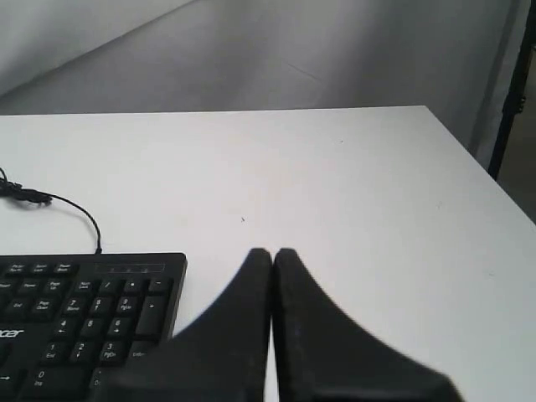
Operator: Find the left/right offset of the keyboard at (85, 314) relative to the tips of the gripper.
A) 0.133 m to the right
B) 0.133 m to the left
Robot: B
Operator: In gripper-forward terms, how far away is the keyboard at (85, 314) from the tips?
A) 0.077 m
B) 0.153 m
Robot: B
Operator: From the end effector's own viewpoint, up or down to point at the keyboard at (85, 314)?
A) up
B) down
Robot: B
